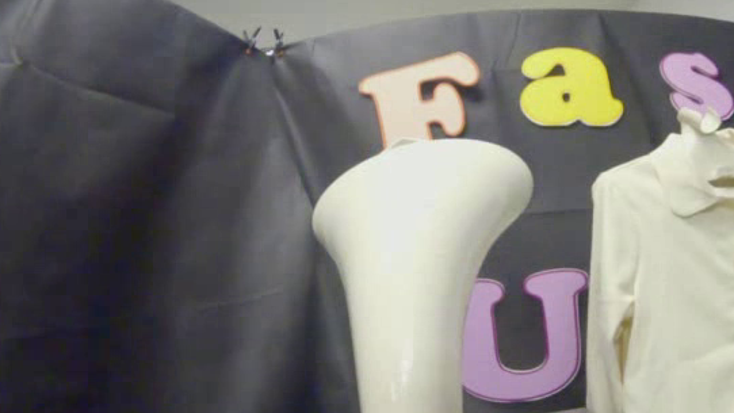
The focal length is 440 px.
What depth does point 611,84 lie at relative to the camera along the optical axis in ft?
2.896

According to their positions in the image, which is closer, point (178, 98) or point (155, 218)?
point (155, 218)

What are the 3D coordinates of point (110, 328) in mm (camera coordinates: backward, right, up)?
(-514, -358, -170)

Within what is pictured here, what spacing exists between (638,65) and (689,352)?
83.4cm

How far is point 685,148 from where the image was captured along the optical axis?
0.497 metres

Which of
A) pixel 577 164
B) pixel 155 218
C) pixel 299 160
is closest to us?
pixel 155 218

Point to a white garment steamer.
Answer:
(413, 317)

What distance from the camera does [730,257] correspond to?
1.392ft

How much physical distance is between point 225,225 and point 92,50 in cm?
42.3

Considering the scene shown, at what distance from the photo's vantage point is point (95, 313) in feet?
1.634

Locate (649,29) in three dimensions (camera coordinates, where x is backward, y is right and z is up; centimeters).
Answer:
(-92.6, 71.3, 59.1)

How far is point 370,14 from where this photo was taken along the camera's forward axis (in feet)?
6.160

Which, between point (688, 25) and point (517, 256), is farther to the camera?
point (688, 25)

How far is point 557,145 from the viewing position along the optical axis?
2.826 ft

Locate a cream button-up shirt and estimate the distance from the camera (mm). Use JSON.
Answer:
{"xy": [725, 331], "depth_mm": 392}

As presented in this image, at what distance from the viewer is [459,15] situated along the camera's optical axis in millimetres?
1035

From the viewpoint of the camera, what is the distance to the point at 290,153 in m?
0.946

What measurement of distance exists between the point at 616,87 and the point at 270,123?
785 millimetres

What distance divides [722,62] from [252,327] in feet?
4.366
